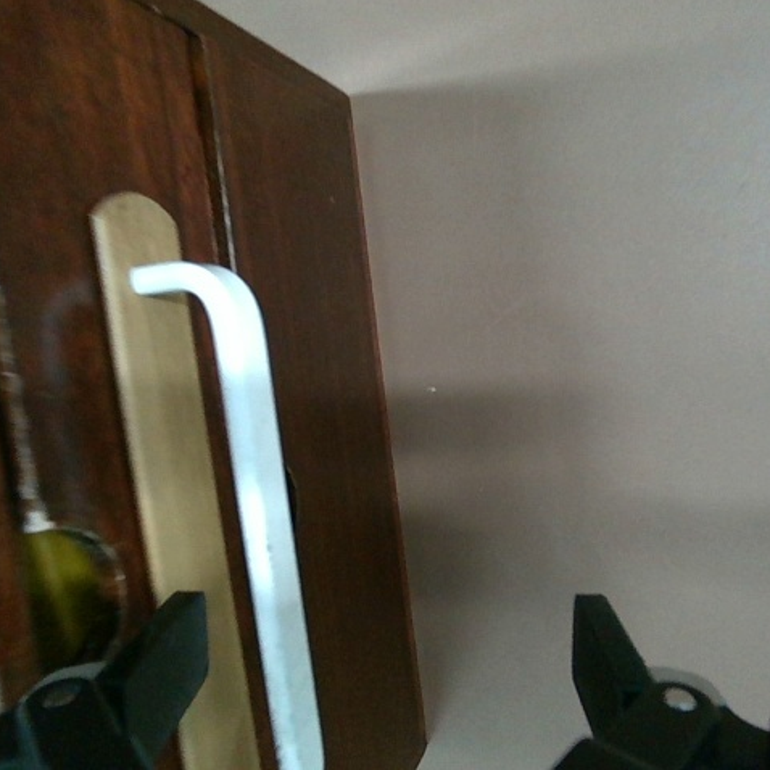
**Question:** In the end effector's frame, where vertically is the handle near [232, 306] compared with the gripper's line of pointing?
A: up: 3 in B: down: 3 in
**Answer:** A

**Question:** Is the handle near [232, 306] right of the gripper or left of it?
A: right B: left
**Answer:** B

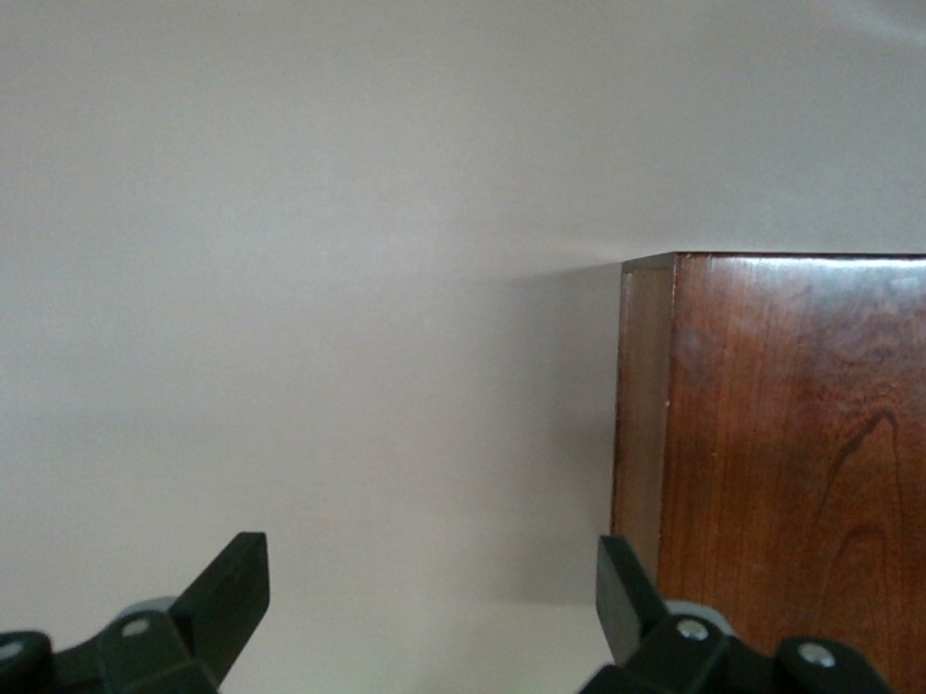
**Question:** Is the wooden box near [770, 470] right of the gripper or left of it?
A: right B: left
**Answer:** A

